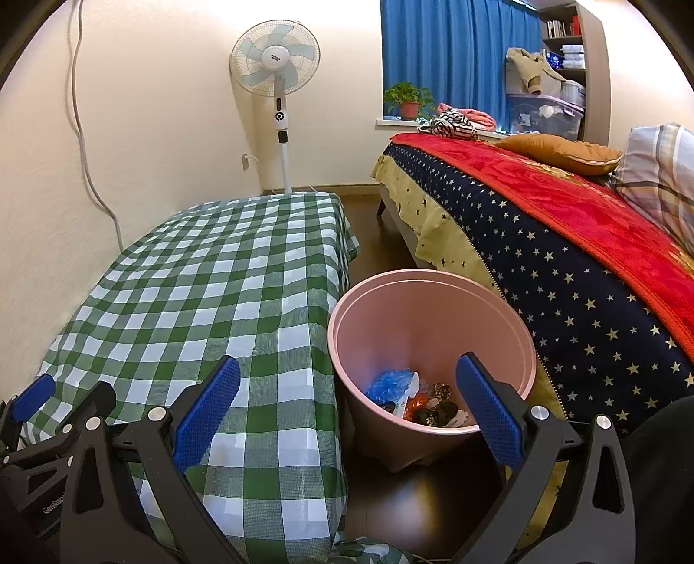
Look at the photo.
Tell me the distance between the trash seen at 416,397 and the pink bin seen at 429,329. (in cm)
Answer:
Approximately 12.3 cm.
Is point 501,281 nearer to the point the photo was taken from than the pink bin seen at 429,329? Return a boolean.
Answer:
True
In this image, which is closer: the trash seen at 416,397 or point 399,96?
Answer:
The trash seen at 416,397.
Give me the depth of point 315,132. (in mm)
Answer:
Approximately 1426 mm.
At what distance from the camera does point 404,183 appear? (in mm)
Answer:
Approximately 806 mm.
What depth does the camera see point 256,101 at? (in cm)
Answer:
Approximately 127.0 cm.
